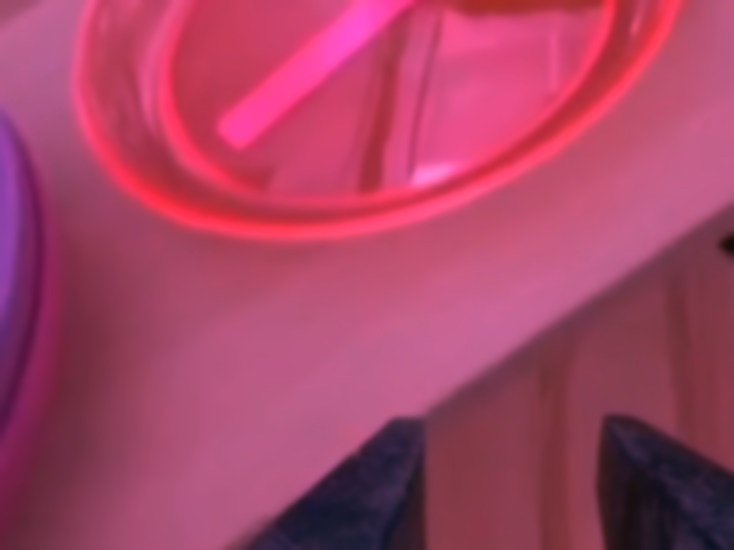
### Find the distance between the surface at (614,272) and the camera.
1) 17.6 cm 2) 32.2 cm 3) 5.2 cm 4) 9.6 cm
1)

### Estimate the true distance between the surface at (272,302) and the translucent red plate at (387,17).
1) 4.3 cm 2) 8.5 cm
2)

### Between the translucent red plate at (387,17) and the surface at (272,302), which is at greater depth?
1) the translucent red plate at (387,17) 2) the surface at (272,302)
1)

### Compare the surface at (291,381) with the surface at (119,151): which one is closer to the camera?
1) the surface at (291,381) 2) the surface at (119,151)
1)

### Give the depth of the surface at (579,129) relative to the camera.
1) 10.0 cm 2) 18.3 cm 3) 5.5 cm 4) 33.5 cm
2)

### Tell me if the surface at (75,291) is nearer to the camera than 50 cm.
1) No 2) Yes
2)

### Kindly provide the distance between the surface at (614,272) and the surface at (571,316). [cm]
1.3 cm

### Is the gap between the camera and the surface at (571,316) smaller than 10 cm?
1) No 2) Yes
1)

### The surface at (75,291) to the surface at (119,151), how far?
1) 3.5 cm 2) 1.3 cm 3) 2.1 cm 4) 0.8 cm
1)

